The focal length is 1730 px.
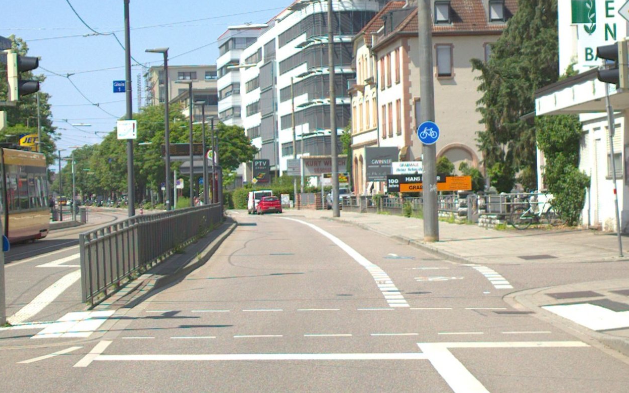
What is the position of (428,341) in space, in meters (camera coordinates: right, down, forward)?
(1.17, 1.47, 17.72)

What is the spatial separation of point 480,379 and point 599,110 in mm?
27884

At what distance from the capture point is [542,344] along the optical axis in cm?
1750

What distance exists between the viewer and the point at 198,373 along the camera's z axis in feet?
48.3

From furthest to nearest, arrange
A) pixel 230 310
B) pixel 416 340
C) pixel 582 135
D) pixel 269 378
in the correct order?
pixel 582 135 → pixel 230 310 → pixel 416 340 → pixel 269 378

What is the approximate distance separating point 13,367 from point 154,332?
3.53 m

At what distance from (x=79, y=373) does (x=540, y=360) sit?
4.20 m

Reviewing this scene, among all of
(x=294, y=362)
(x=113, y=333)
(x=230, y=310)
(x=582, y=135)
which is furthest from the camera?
(x=582, y=135)

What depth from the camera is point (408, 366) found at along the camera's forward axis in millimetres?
15493

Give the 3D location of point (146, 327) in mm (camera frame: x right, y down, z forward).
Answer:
(-1904, 1471, 19597)

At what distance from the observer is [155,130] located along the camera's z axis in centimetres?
2881

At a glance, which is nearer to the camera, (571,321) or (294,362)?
(294,362)

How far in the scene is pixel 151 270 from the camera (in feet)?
91.3

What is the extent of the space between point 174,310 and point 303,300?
2.36 meters

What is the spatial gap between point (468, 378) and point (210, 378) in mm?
2164

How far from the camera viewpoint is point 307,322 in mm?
20101

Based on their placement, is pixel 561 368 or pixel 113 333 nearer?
pixel 561 368

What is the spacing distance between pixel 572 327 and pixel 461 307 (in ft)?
9.99

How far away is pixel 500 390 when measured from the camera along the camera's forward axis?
1356cm

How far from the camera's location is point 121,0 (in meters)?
28.8

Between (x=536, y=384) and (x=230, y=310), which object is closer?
(x=536, y=384)

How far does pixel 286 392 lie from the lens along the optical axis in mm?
13431

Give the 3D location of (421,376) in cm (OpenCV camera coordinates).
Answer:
(91, 151, 1465)
